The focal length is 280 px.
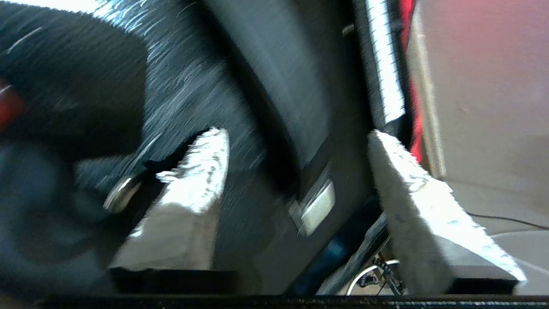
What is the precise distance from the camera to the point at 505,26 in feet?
0.931

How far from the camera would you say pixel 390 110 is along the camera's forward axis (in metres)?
0.206

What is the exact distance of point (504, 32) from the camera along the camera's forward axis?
0.945ft

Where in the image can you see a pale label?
[317, 206]

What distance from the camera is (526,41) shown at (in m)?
0.281

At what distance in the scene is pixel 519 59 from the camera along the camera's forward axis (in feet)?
0.971

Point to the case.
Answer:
[193, 85]

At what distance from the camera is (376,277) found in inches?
23.58

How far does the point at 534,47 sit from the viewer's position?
0.280m
